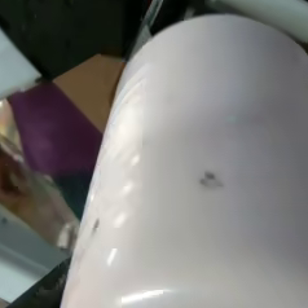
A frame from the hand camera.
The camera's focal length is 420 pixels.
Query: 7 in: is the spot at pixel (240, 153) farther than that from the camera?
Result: no
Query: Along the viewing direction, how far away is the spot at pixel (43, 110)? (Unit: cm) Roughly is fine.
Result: Maybe 113 cm.
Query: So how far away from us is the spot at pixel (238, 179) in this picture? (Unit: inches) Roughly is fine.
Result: I'd say 3 in.
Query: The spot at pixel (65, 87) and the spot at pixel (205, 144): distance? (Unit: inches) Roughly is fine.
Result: Around 34 in.
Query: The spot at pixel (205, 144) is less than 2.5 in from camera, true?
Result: no
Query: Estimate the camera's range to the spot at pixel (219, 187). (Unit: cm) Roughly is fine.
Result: It's about 8 cm away.
